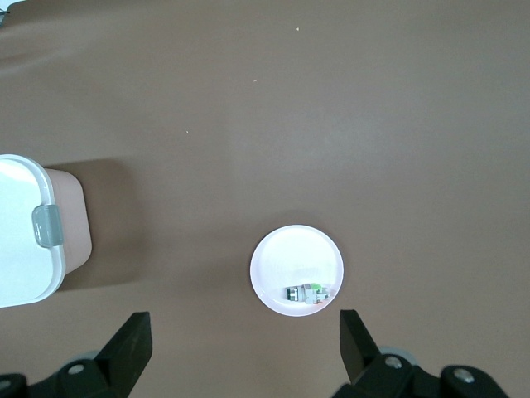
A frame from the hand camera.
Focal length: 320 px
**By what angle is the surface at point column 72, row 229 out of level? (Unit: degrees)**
78

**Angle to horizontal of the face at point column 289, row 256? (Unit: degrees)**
1

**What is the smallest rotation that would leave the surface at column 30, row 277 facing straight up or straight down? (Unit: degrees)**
1

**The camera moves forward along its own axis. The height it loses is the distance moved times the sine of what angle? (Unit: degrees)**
86

